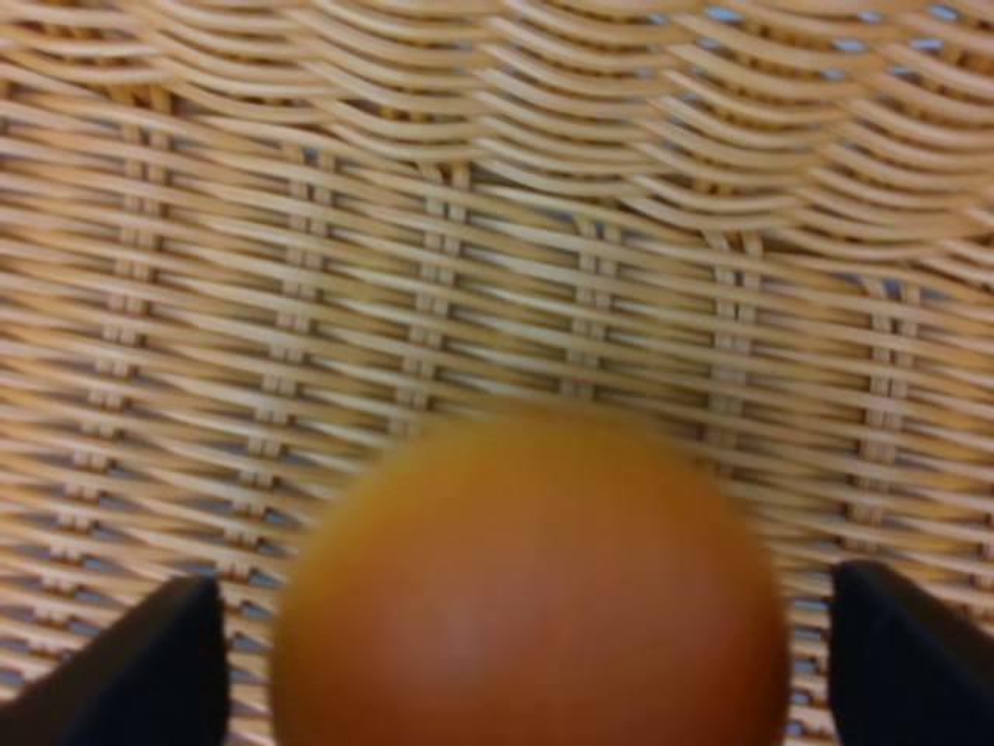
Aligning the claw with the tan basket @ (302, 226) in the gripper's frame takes 3.6 centimetres to the left and 3.9 centimetres up.
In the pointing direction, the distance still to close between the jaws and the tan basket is 5.4 centimetres.
